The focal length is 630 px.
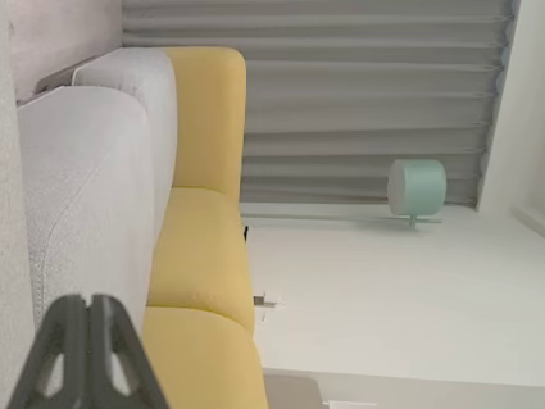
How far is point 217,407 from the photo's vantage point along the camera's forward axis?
133.8 centimetres

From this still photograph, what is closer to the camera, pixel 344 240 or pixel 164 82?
pixel 164 82

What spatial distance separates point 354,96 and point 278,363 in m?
2.06

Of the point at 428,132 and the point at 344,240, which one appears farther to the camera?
the point at 428,132

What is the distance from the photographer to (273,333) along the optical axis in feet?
7.58

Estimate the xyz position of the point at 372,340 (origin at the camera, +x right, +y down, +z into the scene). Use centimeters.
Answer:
(33.9, 48.1, 235.3)

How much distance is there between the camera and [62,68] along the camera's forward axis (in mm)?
2031

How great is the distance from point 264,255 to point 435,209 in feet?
3.01

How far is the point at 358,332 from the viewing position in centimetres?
240.0

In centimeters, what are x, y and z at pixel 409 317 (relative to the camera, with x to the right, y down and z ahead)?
(49.5, 42.8, 255.4)

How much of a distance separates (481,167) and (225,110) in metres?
1.77

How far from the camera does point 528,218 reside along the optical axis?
383.9cm

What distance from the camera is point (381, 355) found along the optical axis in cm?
225.0

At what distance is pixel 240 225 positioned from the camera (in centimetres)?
258.9

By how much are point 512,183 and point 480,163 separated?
0.646 feet

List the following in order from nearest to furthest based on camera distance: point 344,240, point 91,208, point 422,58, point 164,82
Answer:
point 91,208 → point 164,82 → point 344,240 → point 422,58

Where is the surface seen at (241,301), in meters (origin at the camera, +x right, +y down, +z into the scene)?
(-0.089, 0.289, 1.902)

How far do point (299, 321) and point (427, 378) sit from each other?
1.615ft

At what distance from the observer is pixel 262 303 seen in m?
2.56

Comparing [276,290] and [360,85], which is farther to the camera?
[360,85]

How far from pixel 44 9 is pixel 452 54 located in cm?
256.1

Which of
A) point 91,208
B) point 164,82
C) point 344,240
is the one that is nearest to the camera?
point 91,208

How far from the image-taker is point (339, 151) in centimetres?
388.1
